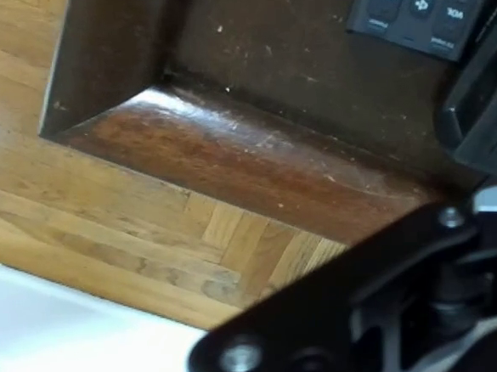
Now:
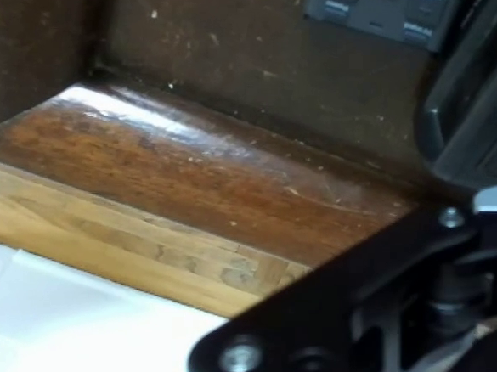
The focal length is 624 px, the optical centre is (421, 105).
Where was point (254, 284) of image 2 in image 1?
[236, 296]
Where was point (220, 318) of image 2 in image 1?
[200, 330]
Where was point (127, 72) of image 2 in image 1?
[191, 77]
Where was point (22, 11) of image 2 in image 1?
[120, 25]
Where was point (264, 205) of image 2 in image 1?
[307, 189]
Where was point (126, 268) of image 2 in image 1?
[106, 282]
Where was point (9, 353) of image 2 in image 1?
out of view
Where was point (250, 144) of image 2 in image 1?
[294, 139]
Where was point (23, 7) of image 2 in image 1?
[121, 22]
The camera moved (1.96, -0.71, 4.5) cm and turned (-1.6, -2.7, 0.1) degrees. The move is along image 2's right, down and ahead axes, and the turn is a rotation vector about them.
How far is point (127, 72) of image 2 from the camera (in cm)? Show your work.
Match in image 1: (191, 77)
Lens distortion: small
With the camera's turn undone = (191, 77) rotated by (1.6, 2.7, -0.1) degrees = (223, 60)
Disparity in x = 223 - 127 = 96 px
Pixels from centre = 223 - 421 = -198 px
Depth = (focal length * move right - pixels from centre * move ahead) / disparity = (624 * 1.96 - (-198) * 4.5) / 96 = (1223.04 - (-891)) / 96 = 2114.04 / 96 = 22.0 cm
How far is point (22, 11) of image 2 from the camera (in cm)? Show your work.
Match in image 1: (120, 25)
Lens distortion: small
With the camera's turn undone = (120, 25) rotated by (1.6, 2.7, -0.1) degrees = (154, 10)
Disparity in x = 154 - 22 = 132 px
Pixels from centre = 154 - 421 = -267 px
Depth = (focal length * move right - pixels from centre * move ahead) / disparity = (624 * 1.96 - (-267) * 4.5) / 132 = (1223.04 - (-1201.5)) / 132 = 2424.54 / 132 = 18.4 cm
